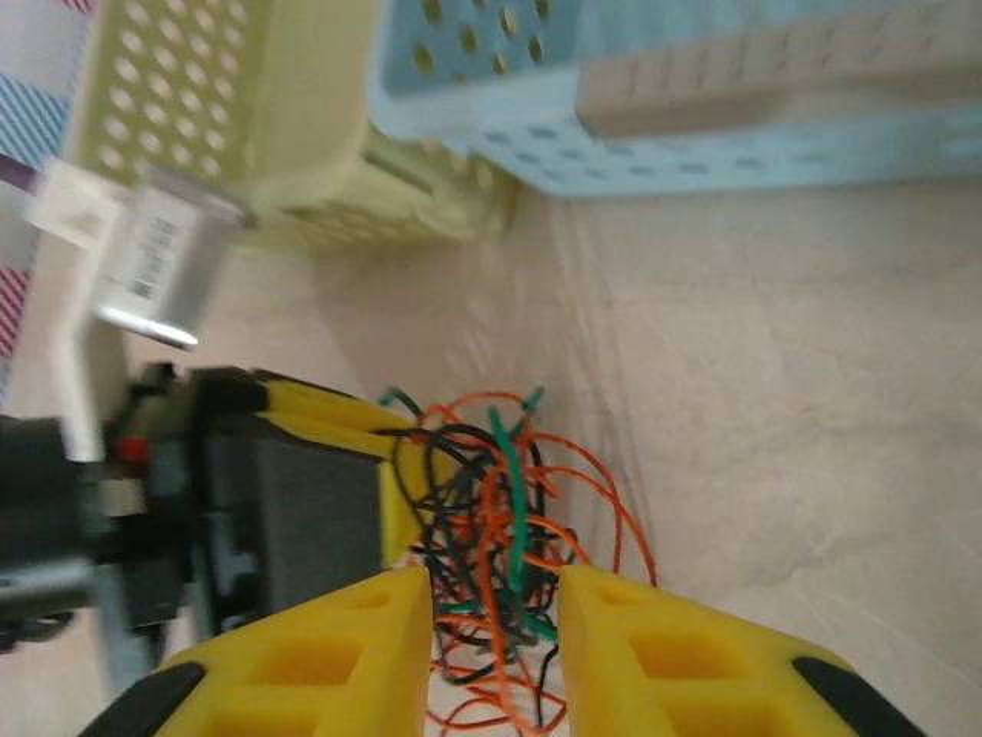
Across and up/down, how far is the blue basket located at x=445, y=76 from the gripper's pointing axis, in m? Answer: 0.013 m left, 0.072 m up
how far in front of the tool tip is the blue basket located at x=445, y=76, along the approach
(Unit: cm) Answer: ~12.2 cm
